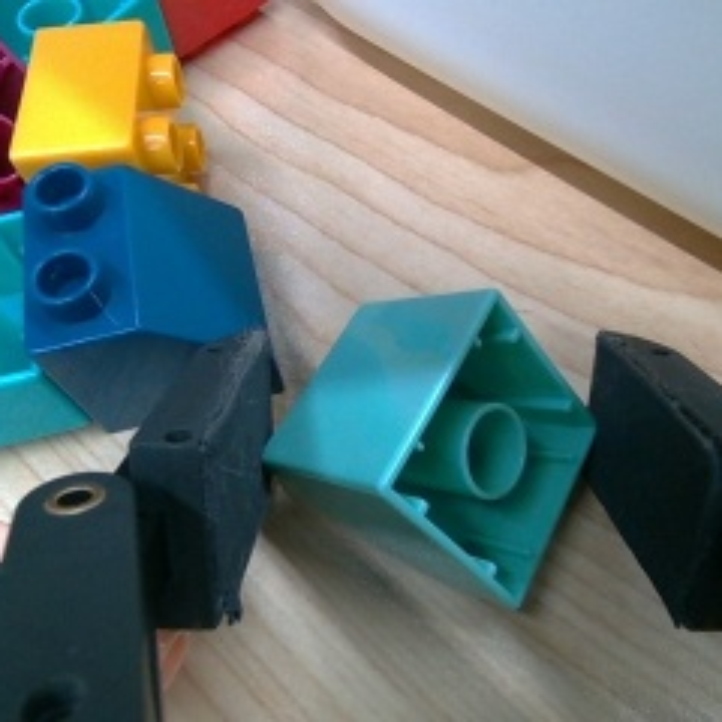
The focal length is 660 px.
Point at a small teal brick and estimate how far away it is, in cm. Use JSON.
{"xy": [389, 407], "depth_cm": 7.8}
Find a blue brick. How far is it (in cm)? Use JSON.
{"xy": [139, 272], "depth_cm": 9.3}
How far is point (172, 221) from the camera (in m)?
0.102
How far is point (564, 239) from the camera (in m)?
0.128
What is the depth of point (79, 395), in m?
0.098
